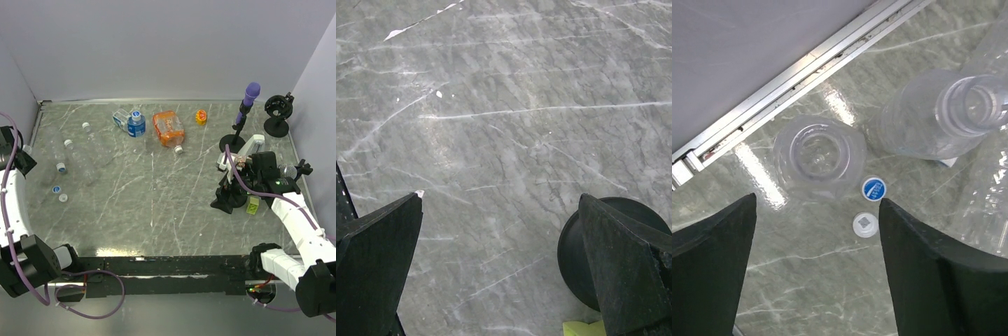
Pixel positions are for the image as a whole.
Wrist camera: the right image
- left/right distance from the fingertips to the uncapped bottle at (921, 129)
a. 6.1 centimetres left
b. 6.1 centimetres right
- b
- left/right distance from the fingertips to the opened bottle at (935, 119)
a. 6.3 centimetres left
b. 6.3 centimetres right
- b
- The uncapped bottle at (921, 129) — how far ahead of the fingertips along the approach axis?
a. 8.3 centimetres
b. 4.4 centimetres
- b
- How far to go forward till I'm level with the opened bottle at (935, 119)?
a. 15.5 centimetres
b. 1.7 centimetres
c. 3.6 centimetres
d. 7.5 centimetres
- c
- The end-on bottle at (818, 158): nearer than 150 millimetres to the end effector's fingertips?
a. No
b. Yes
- a
